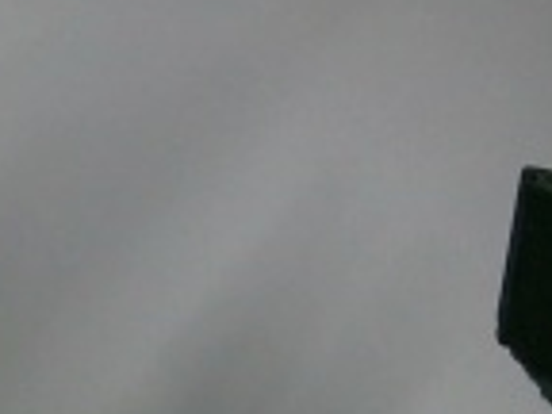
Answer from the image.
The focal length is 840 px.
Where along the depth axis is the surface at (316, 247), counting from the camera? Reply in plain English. The distance between the camera and the surface at (316, 247) comes out to 20.6cm.
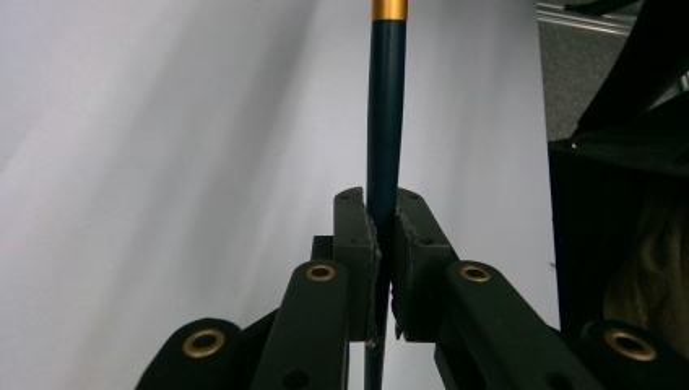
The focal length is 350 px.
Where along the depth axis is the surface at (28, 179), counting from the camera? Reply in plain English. The distance between the camera and the surface at (28, 179) comes out to 18.8cm.
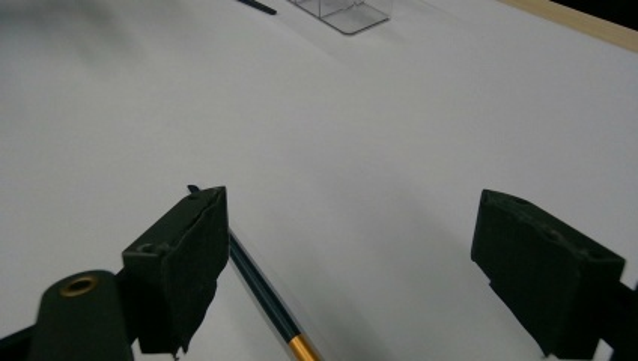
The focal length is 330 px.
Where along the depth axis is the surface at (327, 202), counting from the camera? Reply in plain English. The distance between the camera and the surface at (327, 202) comes out to 19.3cm.
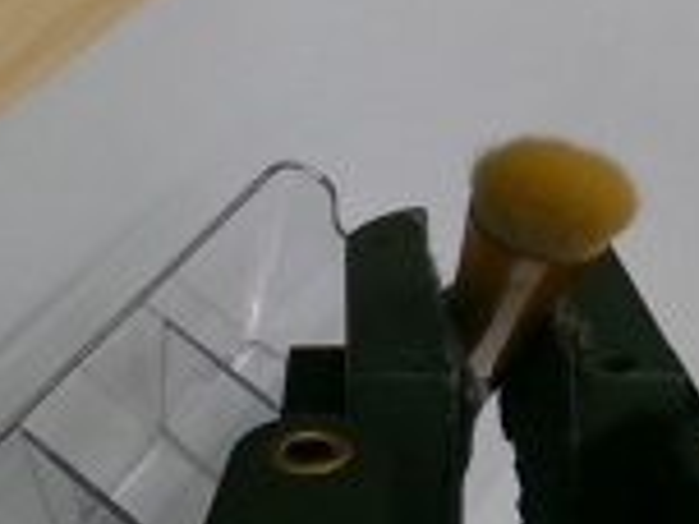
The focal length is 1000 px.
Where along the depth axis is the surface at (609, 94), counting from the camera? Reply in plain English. The distance between the camera and the surface at (609, 94) comes out to 39.9cm.
